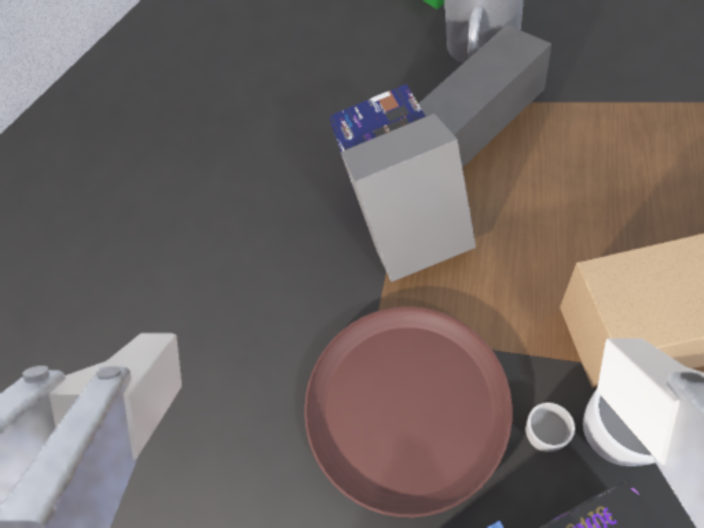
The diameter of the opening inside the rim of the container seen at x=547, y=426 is 3 cm.
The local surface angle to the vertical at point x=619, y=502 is 90 deg.
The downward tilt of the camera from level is 59 deg.
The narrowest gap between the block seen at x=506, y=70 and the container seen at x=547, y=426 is 24 cm.
